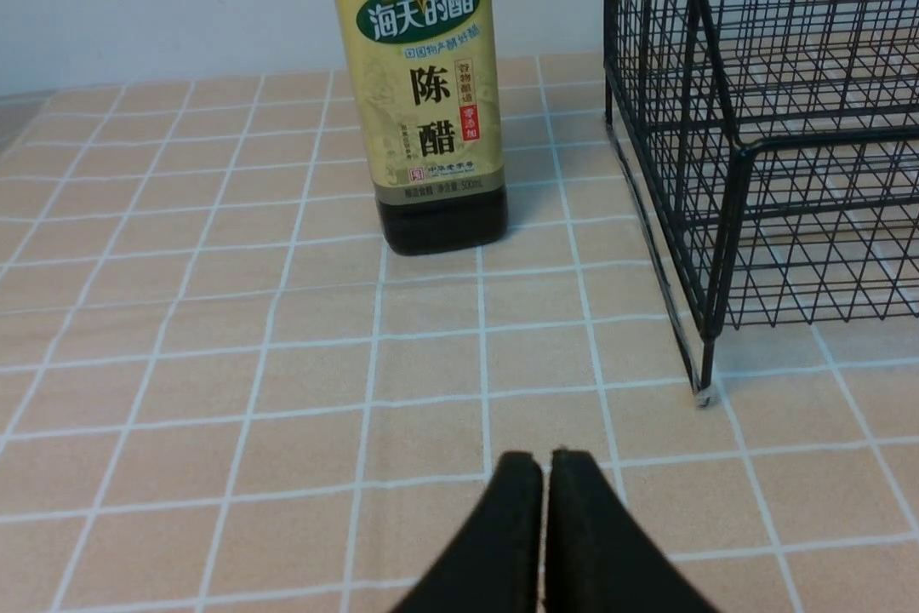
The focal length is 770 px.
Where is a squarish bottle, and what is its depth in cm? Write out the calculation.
Pixel: (418, 41)
Endpoints: (361, 128), (499, 118)
Size in the image = sqrt((499 - 361)^2 + (128 - 118)^2) = 138 px
Physical size ≈ 6.0 cm
Depth = focal length * physical size / size in the image = 770 * 6.0 / 138 = 33.5 cm
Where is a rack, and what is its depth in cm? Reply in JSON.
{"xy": [876, 77], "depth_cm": 48.0}
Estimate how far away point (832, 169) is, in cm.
41.5
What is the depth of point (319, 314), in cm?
35.2
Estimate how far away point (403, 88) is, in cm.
31.7
